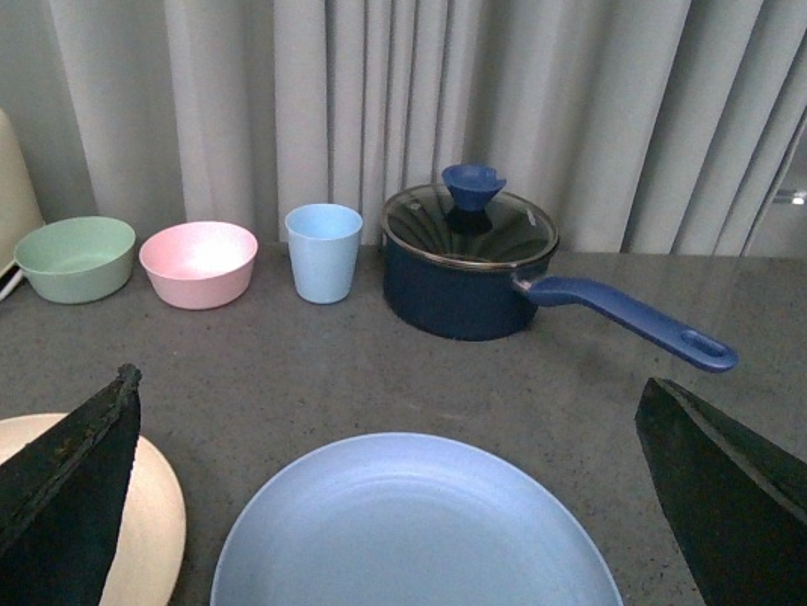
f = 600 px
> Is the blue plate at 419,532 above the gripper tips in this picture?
No.
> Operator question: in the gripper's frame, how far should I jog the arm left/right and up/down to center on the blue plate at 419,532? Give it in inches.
Right: 1.8 in, down: 10.7 in.
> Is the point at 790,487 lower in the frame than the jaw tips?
Yes.
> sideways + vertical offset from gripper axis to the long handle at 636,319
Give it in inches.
Right: 8.5 in, down: 7.5 in.
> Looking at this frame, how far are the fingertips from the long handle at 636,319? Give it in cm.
40.6 cm.
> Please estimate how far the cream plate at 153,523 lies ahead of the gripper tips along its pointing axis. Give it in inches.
6.2 in.
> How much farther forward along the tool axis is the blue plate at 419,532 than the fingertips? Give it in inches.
6.6 in.
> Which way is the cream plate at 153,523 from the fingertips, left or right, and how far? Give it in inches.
Left: 4.6 in.
